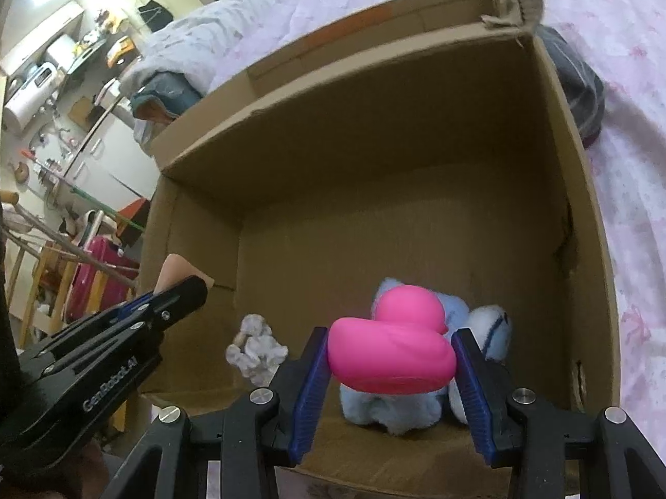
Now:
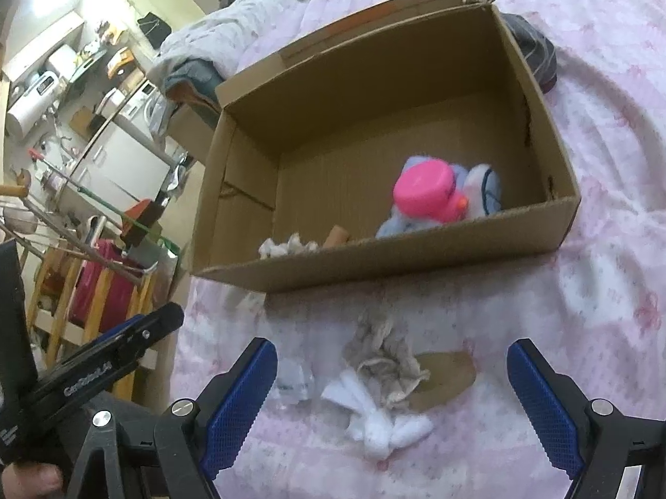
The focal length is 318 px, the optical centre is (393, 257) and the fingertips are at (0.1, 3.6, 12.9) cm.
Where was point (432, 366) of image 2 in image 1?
out of view
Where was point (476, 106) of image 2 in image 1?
[497, 179]
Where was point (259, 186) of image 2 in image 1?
[213, 264]
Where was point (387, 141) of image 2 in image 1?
[376, 219]
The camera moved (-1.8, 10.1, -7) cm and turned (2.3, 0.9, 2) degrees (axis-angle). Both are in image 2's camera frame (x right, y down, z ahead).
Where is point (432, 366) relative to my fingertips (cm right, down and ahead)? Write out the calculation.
Same point in image 1: out of view, so can't triangulate
Depth by eye ≈ 19.5 cm
Right of the camera ≈ 2.5 cm
Down from the camera ≈ 7.0 cm
Offset = (right, down, depth) - fingertips = (2.5, 7.0, 19.5) - (0.1, 3.6, 12.9) = (2.4, 3.4, 6.6) cm
Would closing now pinch that exact spot? no
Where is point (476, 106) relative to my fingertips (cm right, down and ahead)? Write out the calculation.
Same point in image 1: (497, 179)
Lens distortion: too large to triangulate
Depth by eye ≈ 27.9 cm
Right of the camera ≈ 8.1 cm
Down from the camera ≈ -14.9 cm
Offset = (right, down, depth) - fingertips = (8.1, -14.9, 27.9) - (0.1, 3.6, 12.9) = (8.0, -18.5, 15.0) cm
Would closing now pinch that exact spot? no
